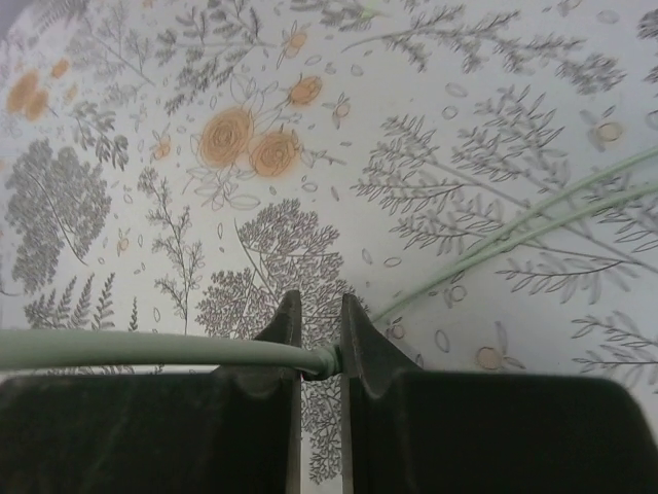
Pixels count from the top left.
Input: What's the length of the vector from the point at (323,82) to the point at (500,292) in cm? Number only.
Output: 14.3
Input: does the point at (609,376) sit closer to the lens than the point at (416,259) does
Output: yes
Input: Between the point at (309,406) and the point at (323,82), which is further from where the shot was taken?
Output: point at (323,82)
